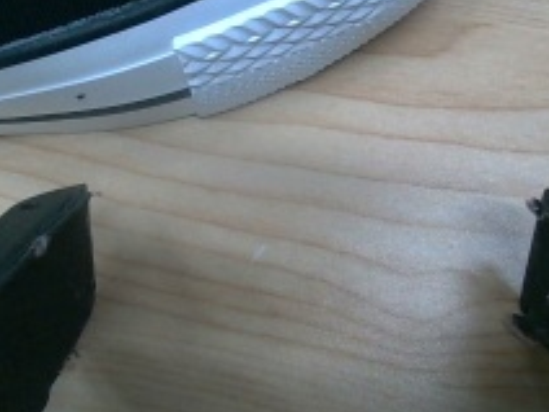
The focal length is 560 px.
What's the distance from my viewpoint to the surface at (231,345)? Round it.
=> 10 cm
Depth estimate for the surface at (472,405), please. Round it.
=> 10 cm
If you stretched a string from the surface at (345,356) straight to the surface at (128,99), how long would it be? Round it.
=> 6 cm
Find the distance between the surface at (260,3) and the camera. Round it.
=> 9 cm
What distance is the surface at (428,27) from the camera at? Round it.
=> 14 cm
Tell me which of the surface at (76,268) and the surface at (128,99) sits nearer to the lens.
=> the surface at (76,268)
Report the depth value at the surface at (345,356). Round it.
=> 10 cm
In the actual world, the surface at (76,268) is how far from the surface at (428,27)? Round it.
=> 10 cm
